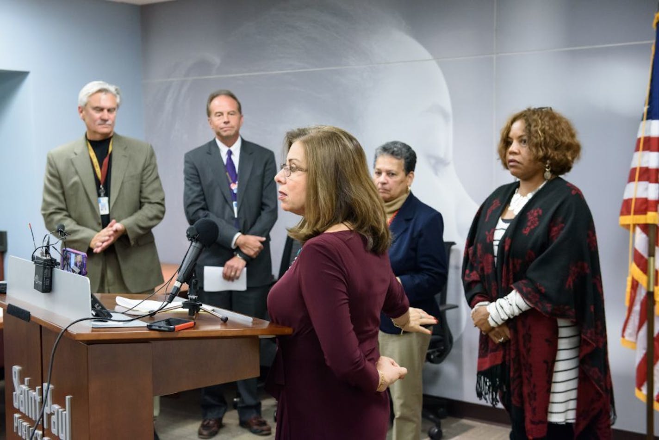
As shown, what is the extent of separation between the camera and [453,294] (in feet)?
16.0

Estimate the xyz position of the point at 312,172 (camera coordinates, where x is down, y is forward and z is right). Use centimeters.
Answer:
(-12, 204, -4)

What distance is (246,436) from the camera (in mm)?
4504

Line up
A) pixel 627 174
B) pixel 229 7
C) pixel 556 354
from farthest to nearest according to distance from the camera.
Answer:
pixel 229 7, pixel 627 174, pixel 556 354

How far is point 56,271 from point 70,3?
164 inches

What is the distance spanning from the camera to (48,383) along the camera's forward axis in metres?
2.14

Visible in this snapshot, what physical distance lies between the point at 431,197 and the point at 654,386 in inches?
69.1

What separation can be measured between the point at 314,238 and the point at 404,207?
62.6 inches

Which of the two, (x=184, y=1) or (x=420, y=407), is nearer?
(x=420, y=407)

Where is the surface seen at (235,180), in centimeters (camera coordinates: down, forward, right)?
(-23, 459, -55)

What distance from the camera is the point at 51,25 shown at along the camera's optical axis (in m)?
5.73

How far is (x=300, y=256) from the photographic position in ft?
6.56

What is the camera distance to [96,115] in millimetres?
4230

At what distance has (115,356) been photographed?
2000 mm

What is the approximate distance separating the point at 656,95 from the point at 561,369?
1.40 metres

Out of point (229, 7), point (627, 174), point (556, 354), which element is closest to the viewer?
point (556, 354)

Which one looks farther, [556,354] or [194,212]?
[194,212]

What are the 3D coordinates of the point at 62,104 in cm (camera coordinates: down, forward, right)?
(-87, 584, -201)

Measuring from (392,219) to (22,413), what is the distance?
1.78 metres

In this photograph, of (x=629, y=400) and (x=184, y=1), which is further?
(x=184, y=1)

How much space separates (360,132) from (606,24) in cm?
170

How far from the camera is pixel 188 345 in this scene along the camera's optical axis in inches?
82.0

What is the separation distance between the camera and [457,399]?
4.95m
